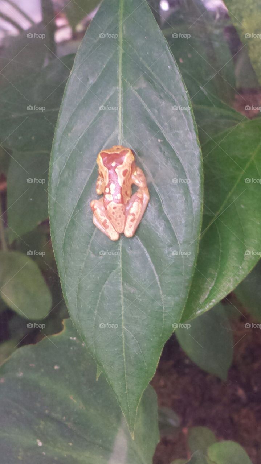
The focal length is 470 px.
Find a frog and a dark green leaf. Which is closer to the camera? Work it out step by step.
Frog: pixel (119, 193), depth ≈ 13.1 cm
Dark green leaf: pixel (208, 341), depth ≈ 17.9 cm
Compare the depths: 13.1 < 17.9
Closer to the camera: frog
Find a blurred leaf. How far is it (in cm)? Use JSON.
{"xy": [27, 191], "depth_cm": 18.0}
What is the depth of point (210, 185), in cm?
13.3
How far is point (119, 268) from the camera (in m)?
0.119
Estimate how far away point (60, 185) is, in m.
0.119
